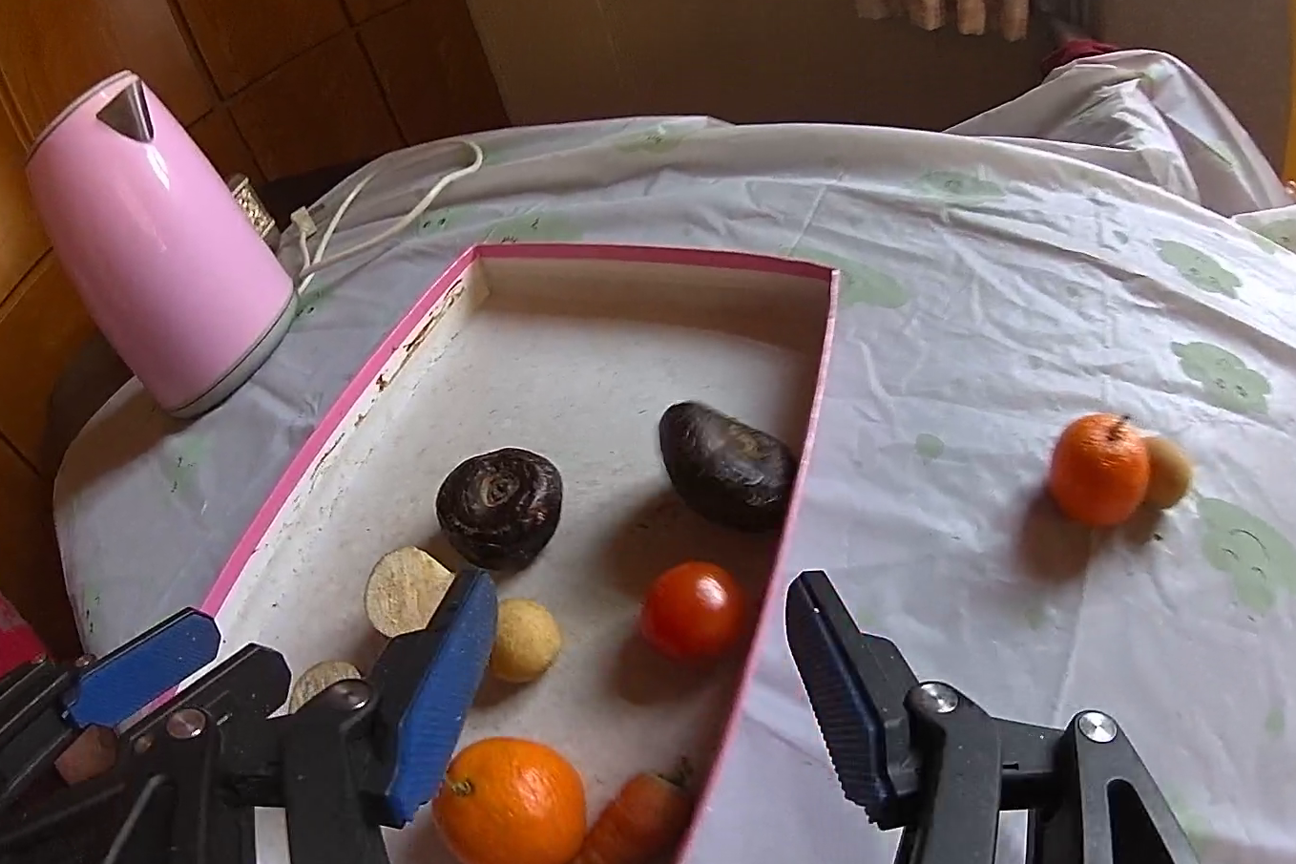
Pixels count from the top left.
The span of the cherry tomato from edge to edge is 28 millimeters.
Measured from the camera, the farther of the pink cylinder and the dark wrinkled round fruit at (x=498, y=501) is the pink cylinder.
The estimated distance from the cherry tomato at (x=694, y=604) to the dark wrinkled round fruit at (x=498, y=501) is 74 millimeters.
